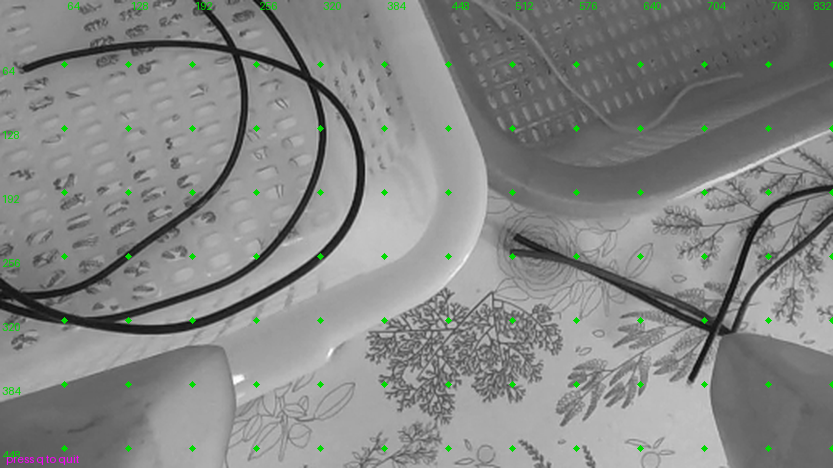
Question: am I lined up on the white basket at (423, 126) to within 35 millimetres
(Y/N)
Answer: Y

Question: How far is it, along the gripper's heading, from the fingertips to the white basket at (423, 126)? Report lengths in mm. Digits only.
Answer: 108

